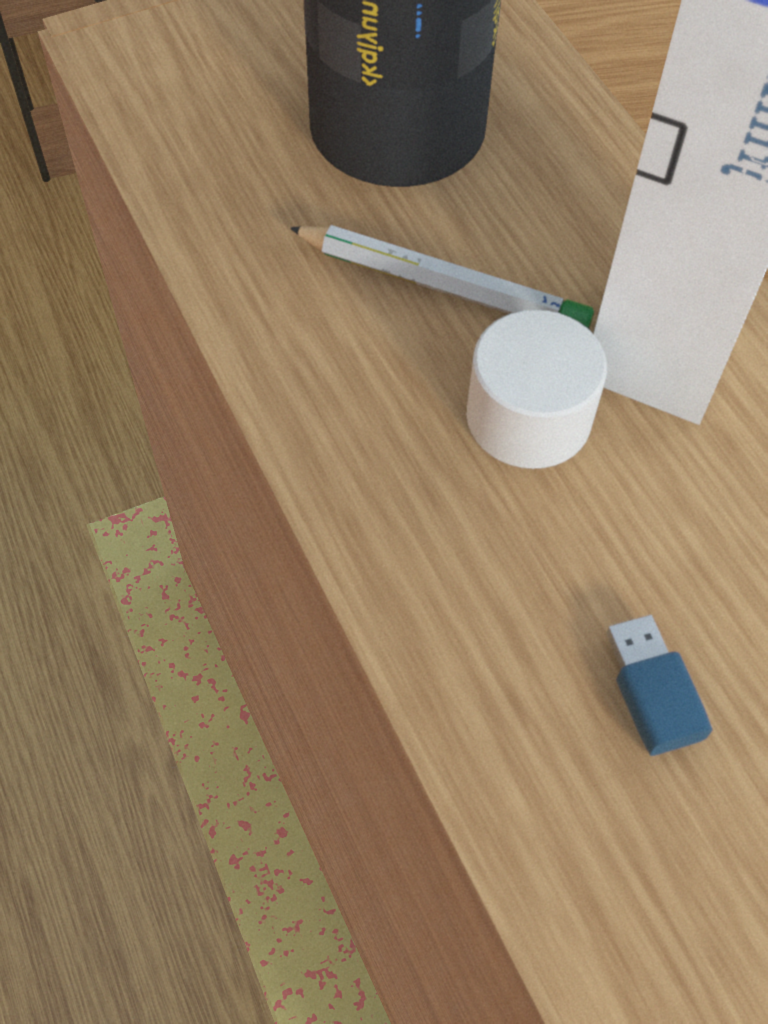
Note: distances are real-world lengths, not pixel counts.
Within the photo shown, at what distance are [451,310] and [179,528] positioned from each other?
36.6 cm

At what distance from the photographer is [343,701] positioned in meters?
0.369

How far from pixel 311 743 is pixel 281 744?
13.6 cm

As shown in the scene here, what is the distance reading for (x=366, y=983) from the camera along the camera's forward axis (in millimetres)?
669

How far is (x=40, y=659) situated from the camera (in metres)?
1.770

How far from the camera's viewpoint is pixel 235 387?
0.358m

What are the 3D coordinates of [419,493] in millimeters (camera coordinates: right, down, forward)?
(10, -5, 341)

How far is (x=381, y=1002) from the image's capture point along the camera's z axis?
664mm

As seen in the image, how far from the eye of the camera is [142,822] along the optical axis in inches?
65.11

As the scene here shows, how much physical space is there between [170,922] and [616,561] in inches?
55.25

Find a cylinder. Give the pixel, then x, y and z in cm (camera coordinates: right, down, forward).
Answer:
[535, 388], at (4.0, -3.3, 32.6)

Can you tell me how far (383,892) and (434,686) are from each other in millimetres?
179

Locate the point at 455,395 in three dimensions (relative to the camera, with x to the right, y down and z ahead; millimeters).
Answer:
(21, -34, 358)

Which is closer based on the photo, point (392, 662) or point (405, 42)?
point (392, 662)

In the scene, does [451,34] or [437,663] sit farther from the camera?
[451,34]

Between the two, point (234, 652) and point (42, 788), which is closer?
point (234, 652)

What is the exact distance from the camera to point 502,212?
1.294 ft

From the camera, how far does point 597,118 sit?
417 millimetres
